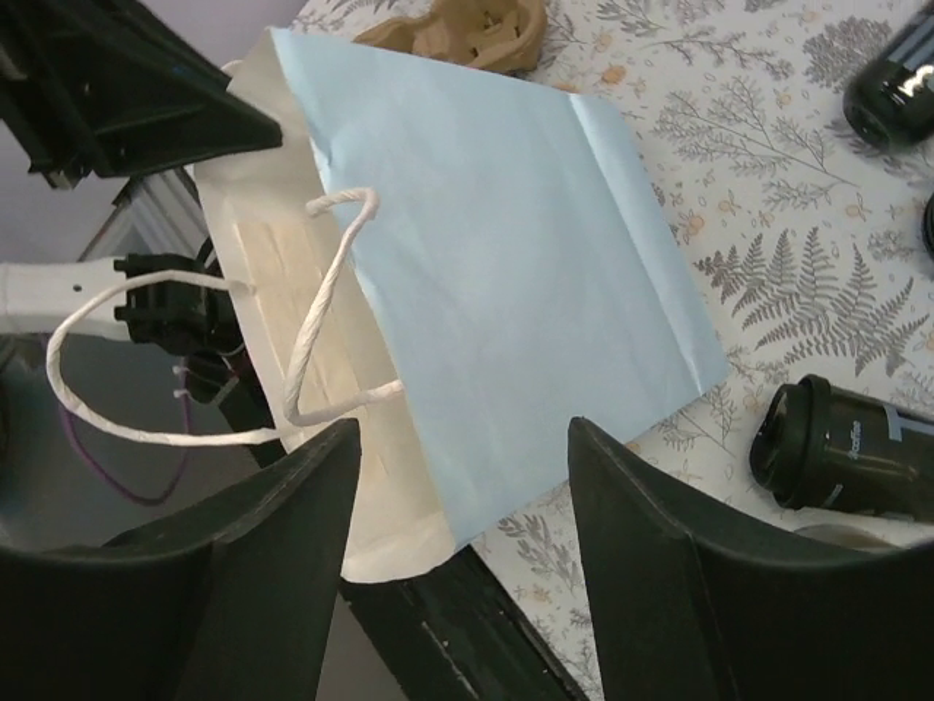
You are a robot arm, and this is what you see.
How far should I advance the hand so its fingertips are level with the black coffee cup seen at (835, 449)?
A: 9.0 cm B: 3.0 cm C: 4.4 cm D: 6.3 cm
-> A: 9.0 cm
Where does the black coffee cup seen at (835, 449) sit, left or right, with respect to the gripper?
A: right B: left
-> A: right
